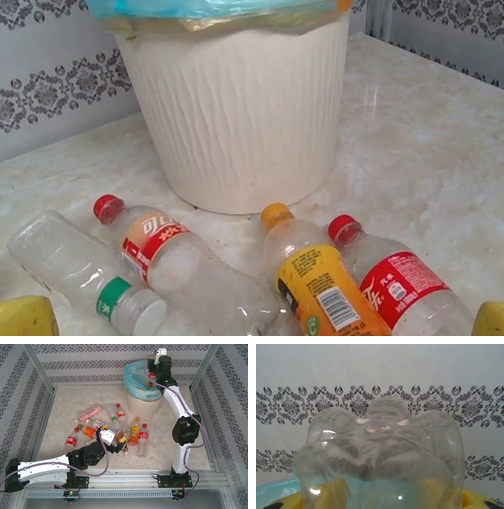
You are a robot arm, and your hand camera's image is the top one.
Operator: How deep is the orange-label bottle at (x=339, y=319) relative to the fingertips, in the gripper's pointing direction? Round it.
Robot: 16 cm.
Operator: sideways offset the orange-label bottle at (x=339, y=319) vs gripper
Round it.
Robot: Right by 5 cm.
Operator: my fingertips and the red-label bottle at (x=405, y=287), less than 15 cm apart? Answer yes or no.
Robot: No.
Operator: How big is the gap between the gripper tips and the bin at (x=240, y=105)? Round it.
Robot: 31 cm.
